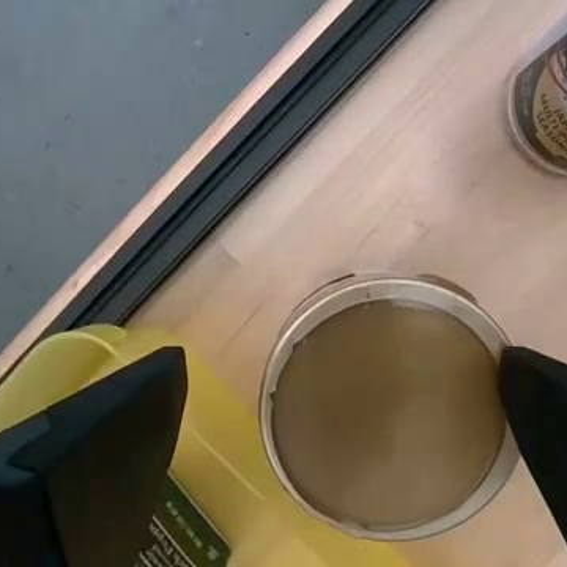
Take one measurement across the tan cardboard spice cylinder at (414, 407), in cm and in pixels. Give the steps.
Real size ≈ 5.2 cm
Edges: (260, 407), (500, 407)
Size in the image = 500 - 260 = 240 px
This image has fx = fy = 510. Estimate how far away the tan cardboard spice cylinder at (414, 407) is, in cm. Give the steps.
Distance from the camera = focal length · real size / size in the image = 510 · 5.2 / 240 = 11.1 cm
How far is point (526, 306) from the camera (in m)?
0.213
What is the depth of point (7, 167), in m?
1.124
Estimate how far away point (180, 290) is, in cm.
22.2
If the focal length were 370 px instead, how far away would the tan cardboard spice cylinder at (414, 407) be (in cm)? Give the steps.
Distance from the camera = focal length · real size / size in the image = 370 · 5.2 / 240 = 8.0 cm
